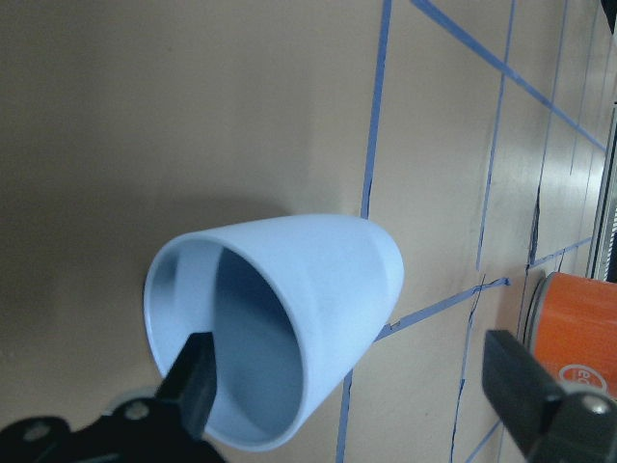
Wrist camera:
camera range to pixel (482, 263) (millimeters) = 506
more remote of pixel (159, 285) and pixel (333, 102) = pixel (333, 102)
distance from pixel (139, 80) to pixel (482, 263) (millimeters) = 434
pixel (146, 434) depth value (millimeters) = 91
